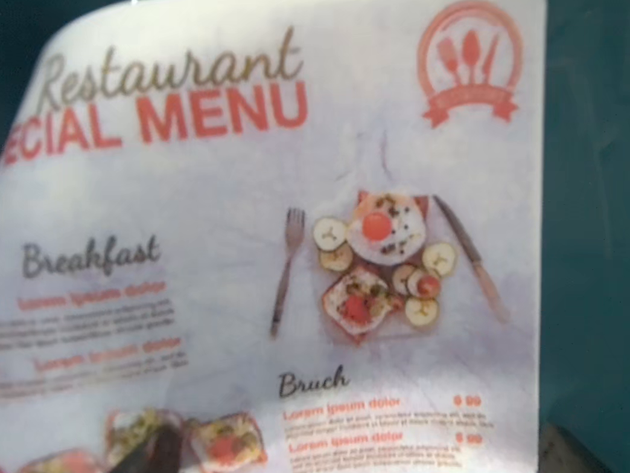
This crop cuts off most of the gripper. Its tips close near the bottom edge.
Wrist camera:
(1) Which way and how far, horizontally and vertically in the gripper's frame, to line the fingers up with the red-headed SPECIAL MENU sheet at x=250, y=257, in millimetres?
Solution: Shift 24 millimetres to the left and 42 millimetres up.
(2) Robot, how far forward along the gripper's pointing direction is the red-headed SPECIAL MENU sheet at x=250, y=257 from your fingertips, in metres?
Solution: 0.014 metres in the pointing direction.
